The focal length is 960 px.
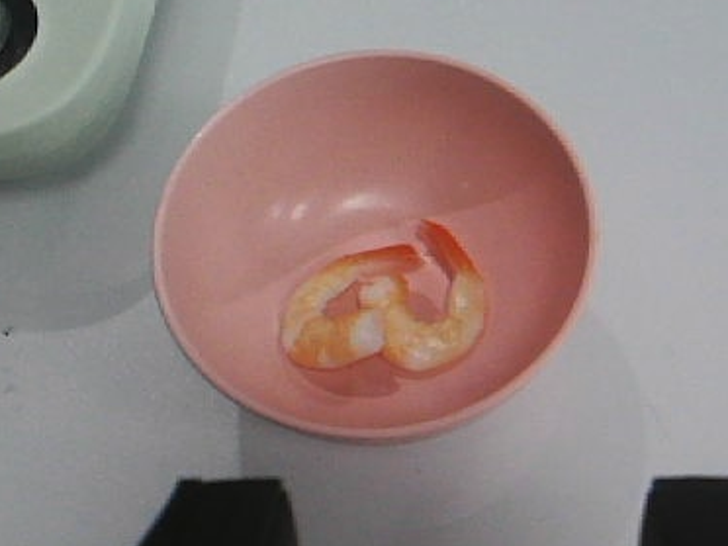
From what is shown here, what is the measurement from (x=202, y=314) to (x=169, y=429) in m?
0.05

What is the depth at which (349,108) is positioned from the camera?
335 mm

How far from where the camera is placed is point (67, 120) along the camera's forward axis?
13.14 inches

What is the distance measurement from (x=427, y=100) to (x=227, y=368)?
113mm

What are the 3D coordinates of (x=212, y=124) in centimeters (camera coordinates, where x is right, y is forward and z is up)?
(-4.8, 31.6, 4.8)

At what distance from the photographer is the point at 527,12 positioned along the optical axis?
40.5 cm

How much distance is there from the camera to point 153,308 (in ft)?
1.17

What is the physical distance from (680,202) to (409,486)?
5.82 inches

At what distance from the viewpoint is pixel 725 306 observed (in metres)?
0.34

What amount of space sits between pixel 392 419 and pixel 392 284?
4.7 cm

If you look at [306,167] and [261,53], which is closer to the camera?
[306,167]

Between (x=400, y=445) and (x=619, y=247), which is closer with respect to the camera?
(x=400, y=445)

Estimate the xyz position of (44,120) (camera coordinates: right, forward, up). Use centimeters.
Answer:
(-10.4, 32.8, 5.0)

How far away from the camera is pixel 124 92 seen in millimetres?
358

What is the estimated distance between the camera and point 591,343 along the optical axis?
33.4 cm

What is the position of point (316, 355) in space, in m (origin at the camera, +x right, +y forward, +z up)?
(-0.016, 0.322, -0.027)

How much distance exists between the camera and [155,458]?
1.084 ft

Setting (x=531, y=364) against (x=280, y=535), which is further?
(x=531, y=364)

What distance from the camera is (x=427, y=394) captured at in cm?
32.0

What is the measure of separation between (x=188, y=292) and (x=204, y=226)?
0.082ft

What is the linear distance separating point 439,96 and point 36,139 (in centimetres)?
13.5

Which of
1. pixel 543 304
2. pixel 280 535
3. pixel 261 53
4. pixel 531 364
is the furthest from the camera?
pixel 261 53

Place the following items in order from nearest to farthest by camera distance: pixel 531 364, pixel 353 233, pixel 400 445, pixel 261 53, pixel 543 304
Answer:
pixel 531 364
pixel 543 304
pixel 400 445
pixel 353 233
pixel 261 53
